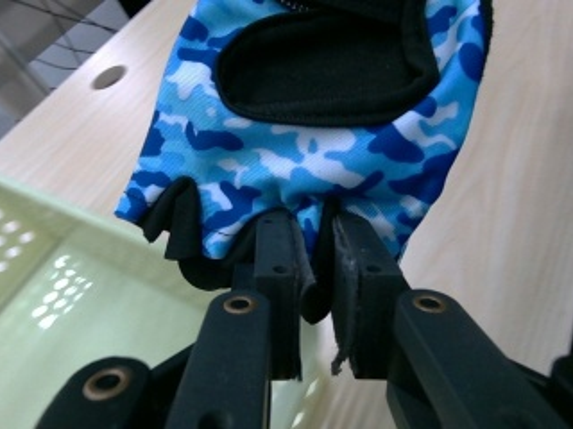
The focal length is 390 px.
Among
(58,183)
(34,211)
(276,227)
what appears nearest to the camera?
(276,227)

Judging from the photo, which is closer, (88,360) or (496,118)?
(88,360)

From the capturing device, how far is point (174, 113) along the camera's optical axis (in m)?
0.10

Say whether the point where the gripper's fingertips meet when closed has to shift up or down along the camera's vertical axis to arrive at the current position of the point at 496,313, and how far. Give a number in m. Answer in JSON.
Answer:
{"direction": "down", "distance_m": 0.045}

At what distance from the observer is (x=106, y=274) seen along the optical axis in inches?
11.66

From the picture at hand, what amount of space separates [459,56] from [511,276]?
0.558ft

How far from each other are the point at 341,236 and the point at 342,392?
5.79 inches

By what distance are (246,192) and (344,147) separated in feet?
0.09

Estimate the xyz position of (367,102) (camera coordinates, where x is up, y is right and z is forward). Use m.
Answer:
(0.026, 0.019, 0.092)

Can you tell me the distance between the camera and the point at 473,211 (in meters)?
0.25

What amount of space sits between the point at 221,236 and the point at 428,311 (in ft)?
0.18

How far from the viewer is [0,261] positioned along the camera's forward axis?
30.1cm

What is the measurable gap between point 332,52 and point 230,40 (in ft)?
0.09

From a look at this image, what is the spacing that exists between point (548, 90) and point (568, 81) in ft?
0.05

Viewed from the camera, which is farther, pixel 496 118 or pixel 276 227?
pixel 496 118

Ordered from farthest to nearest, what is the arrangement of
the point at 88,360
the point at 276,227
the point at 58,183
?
the point at 58,183 → the point at 88,360 → the point at 276,227

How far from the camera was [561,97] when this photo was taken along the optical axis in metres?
0.28

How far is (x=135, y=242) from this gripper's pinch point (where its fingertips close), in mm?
132

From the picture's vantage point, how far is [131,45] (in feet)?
1.75

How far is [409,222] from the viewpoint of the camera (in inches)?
4.02

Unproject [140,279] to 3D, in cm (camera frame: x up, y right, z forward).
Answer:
(-4.8, -10.6, 28.1)

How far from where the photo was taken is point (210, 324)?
6.1 centimetres

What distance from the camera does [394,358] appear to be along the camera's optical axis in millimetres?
71

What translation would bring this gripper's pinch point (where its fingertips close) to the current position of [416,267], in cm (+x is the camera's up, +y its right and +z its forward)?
(-2.4, 7.1, 12.2)

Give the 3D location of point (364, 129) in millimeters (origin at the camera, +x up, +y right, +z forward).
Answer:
(20, 19, 93)

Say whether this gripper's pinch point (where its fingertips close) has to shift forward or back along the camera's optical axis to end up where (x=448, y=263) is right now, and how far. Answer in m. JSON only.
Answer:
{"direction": "forward", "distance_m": 0.117}
